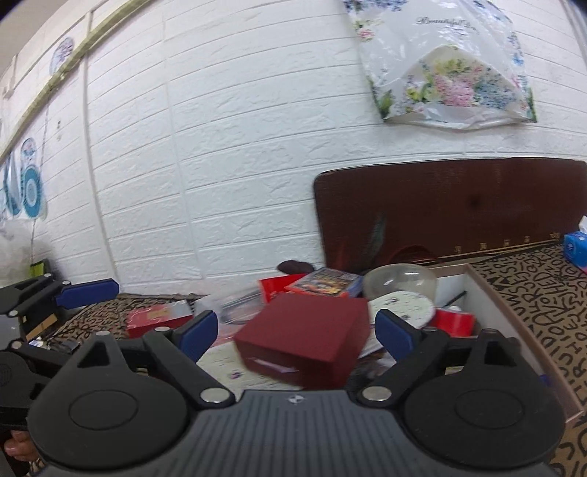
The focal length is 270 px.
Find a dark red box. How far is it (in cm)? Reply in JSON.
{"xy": [305, 341], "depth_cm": 14.3}
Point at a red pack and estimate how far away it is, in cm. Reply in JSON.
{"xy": [158, 319], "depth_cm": 41.2}
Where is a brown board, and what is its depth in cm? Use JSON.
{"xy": [440, 209], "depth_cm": 48.1}
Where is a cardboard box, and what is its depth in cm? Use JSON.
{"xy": [514, 327], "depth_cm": 16.2}
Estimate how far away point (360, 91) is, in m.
0.457
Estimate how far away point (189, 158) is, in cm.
53.4
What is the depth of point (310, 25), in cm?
42.0
